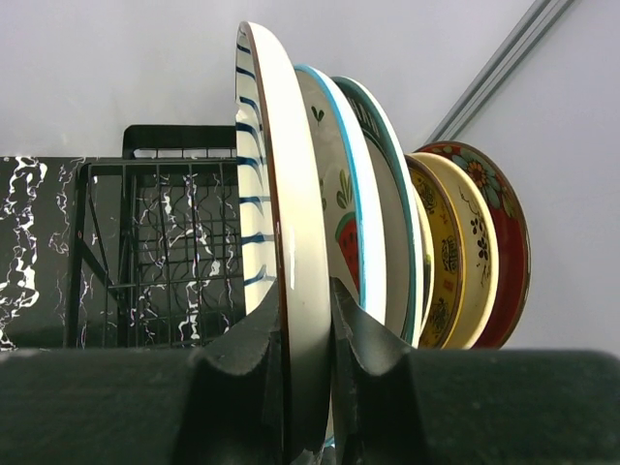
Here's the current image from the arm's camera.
point x=320, y=30 or point x=320, y=402 nearer to camera
Point x=320, y=402
Let me know whether point x=179, y=232 is farther from the camera than 30 in. True or false?
False
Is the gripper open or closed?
It looks closed on the rim of a plate.
Which one's nearer, point x=170, y=86 or the black-striped white plate near x=282, y=185?
The black-striped white plate near x=282, y=185
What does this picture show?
Several decorated plates stand on edge next to a dark wire rack, with black gripper fingers around the nearest plate's rim.
Depth to point x=119, y=69, please. (in inches)
16.6 in
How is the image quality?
Fairly clear and well lit, with some graininess.
